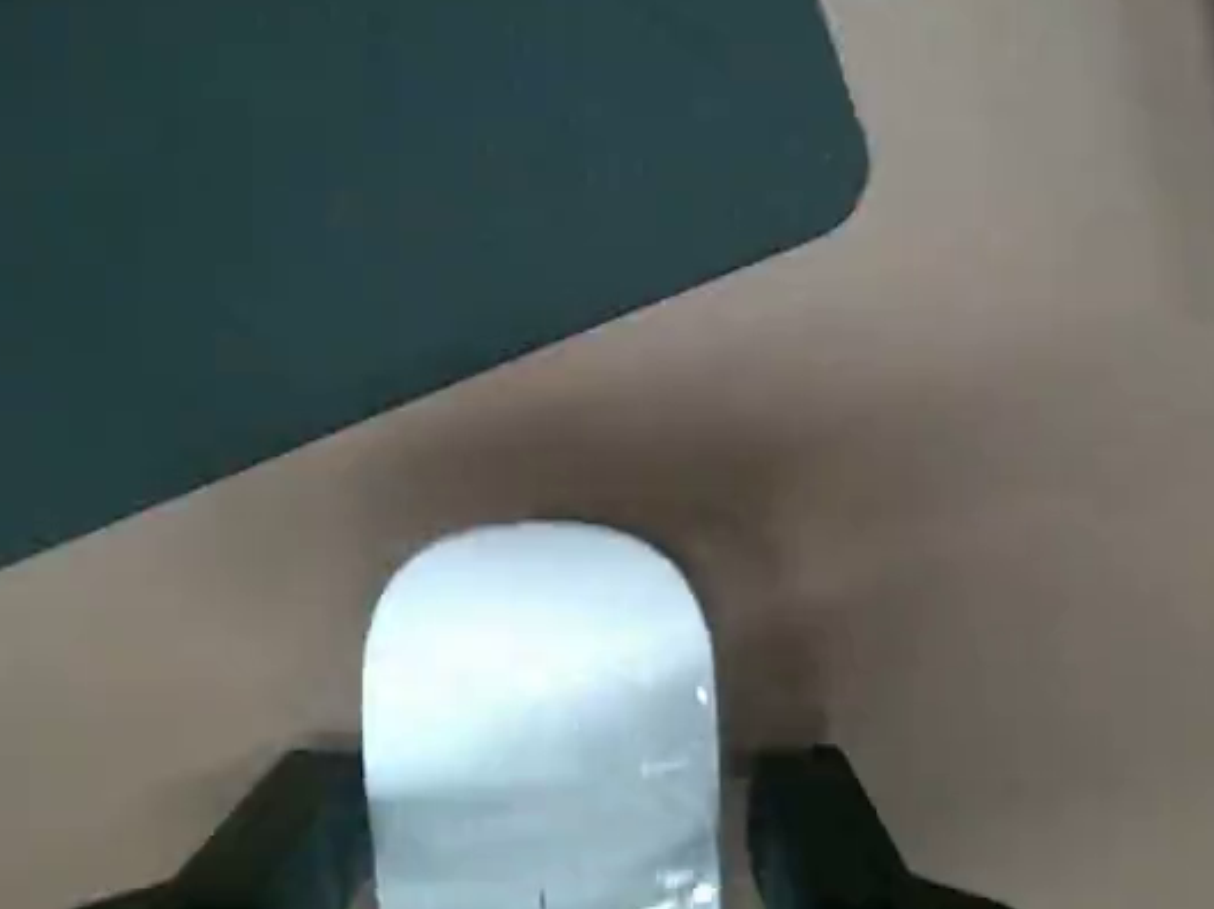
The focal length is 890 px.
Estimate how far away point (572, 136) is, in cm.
13.8
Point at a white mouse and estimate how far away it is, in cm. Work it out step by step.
Position in the image: (540, 673)
Endpoints: (366, 779), (717, 779)
Apparent size = 717 - 366 = 351 px
True size ~ 5.5 cm
Distance = focal length * true size / apparent size = 890 * 5.5 / 351 = 13.9 cm
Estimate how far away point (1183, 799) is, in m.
0.157
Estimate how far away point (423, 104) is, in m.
0.139
